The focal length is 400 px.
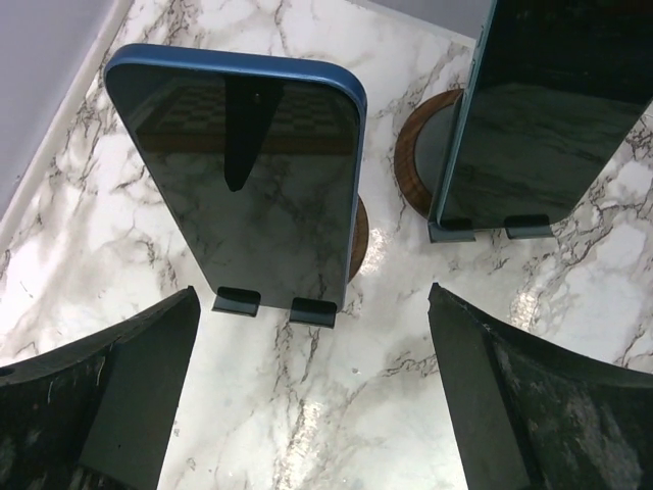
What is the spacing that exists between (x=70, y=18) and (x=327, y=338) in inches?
10.94

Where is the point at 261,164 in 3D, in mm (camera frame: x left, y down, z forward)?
(21, -25, 123)

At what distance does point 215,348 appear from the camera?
25.7 centimetres

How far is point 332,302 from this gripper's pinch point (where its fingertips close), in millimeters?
67

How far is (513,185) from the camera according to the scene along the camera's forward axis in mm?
193

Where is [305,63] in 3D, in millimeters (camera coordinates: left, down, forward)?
(6, -45, 97)

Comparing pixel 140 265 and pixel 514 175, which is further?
pixel 140 265

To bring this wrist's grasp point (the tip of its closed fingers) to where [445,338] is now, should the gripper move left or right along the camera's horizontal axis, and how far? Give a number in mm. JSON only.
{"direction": "right", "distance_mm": 44}

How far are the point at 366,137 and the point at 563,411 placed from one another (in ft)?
0.741

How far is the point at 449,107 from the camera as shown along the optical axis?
256mm

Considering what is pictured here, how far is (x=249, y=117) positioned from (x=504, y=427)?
0.321 ft

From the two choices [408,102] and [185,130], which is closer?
[185,130]

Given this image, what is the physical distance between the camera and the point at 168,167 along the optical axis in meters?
0.131

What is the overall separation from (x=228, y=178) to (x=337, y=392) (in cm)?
16.8

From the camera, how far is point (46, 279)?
0.886 feet

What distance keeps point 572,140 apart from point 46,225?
319mm

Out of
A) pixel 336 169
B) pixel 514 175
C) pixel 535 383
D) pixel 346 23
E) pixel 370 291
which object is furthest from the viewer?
pixel 346 23

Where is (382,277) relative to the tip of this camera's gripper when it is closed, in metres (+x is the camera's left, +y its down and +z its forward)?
(-0.040, -0.001, 0.107)

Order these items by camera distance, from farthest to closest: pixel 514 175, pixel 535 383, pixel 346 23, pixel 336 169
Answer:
pixel 346 23
pixel 514 175
pixel 336 169
pixel 535 383

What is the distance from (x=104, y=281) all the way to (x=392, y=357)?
0.645ft

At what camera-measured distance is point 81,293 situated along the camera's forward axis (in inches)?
10.52

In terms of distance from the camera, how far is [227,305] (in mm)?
222

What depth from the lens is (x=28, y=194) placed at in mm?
278

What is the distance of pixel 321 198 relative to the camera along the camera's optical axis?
0.134 metres

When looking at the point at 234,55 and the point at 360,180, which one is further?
the point at 360,180

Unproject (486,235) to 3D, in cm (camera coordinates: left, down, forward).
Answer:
(-10.0, -0.8, 25.6)

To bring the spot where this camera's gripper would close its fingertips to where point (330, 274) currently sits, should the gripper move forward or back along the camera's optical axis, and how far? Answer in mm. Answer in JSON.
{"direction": "forward", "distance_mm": 35}
